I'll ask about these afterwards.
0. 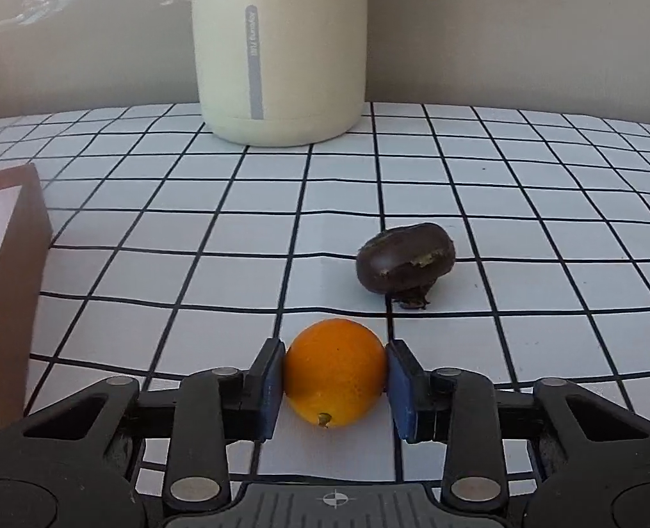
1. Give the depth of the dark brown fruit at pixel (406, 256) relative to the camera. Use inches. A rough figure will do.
about 7 inches
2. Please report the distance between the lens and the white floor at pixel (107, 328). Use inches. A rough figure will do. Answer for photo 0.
about 8 inches
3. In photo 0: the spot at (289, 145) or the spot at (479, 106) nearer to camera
the spot at (289, 145)
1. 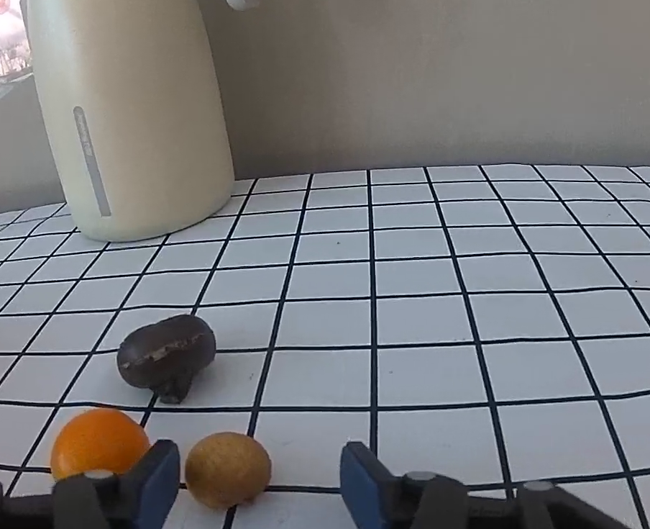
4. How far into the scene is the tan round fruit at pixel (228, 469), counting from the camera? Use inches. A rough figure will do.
about 6 inches
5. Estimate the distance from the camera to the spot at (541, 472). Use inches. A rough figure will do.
about 6 inches
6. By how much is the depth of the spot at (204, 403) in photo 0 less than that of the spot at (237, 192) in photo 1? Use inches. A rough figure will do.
13 inches
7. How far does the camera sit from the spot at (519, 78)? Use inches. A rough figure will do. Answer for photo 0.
about 16 inches
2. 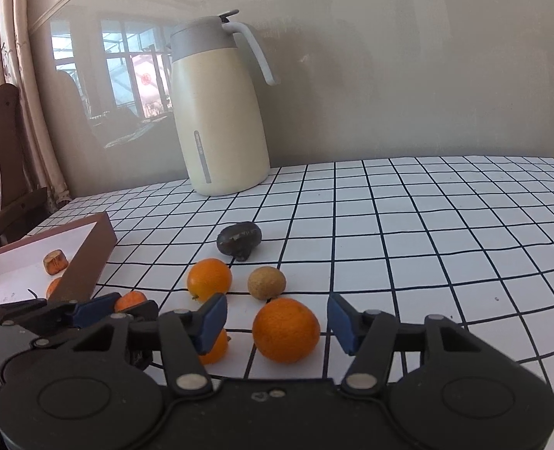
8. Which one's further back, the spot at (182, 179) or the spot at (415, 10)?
the spot at (182, 179)
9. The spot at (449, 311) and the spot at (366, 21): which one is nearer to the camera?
the spot at (449, 311)
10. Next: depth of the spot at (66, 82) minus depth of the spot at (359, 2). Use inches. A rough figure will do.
about 6 inches
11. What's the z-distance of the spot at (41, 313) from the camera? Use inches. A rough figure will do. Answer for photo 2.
about 5 inches
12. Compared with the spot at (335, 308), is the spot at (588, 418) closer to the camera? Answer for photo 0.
yes
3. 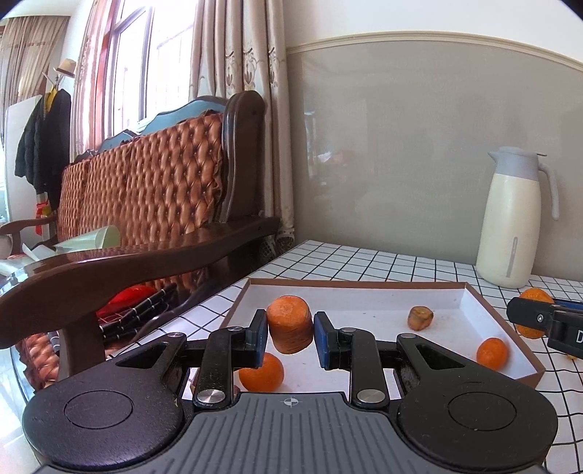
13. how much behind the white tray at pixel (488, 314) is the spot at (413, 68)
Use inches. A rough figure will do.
about 8 inches
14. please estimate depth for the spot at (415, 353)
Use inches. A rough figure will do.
about 3 inches
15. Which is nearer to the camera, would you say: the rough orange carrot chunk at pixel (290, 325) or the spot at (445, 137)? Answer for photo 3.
the rough orange carrot chunk at pixel (290, 325)
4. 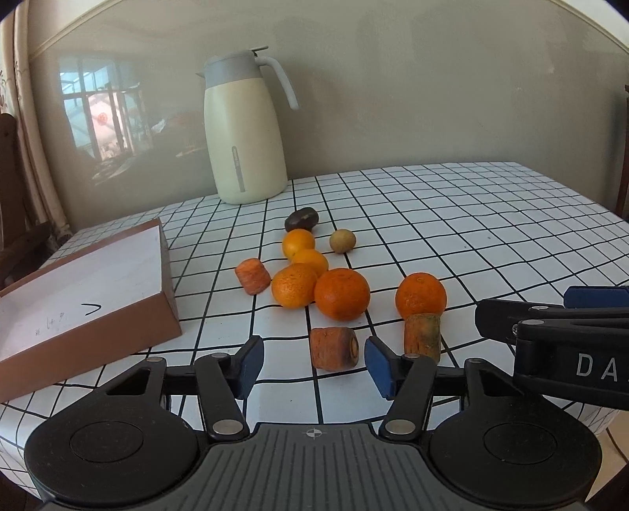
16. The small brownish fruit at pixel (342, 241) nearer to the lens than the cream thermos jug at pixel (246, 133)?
yes
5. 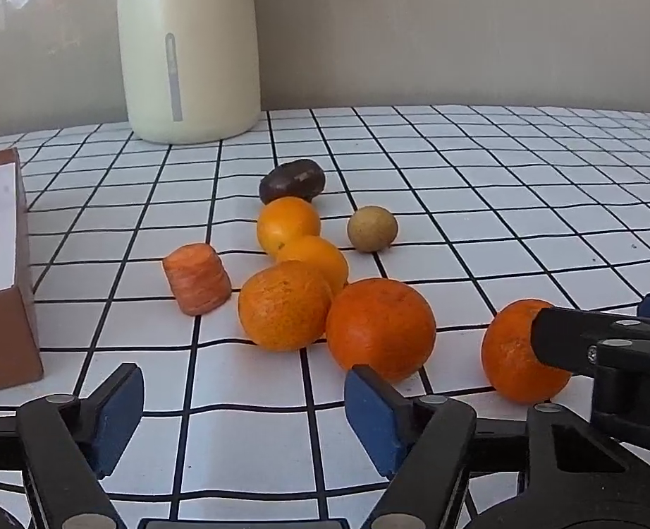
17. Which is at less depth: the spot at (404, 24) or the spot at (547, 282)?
the spot at (547, 282)
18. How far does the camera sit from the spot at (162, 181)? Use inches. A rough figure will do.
about 15 inches
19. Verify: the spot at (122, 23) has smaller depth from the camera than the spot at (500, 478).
no
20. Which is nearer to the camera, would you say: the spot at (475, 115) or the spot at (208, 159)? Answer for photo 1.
the spot at (208, 159)
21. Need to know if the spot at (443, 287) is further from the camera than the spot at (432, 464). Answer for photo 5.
yes
